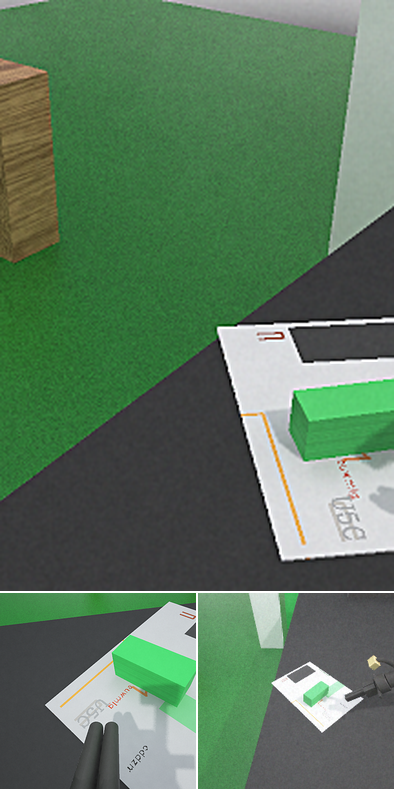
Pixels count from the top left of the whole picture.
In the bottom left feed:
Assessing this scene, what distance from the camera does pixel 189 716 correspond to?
0.206m

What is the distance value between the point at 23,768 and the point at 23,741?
1.38 inches

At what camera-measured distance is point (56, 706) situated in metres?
0.255

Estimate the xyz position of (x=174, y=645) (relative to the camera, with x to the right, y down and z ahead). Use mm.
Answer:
(133, -78, 278)

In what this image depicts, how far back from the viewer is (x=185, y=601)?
1.591m

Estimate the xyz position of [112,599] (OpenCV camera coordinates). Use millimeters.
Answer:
(161, -994, 1831)

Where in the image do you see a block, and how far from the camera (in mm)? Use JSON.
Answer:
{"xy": [154, 669], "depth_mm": 199}

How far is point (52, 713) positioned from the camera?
25.3 cm

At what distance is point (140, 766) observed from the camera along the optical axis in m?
0.187

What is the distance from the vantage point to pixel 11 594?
7.447 feet

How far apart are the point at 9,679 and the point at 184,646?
304 mm

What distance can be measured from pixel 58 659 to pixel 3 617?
6.733ft

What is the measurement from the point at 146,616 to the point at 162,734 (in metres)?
0.251

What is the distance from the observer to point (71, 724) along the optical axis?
23.4 cm

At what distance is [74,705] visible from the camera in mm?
250
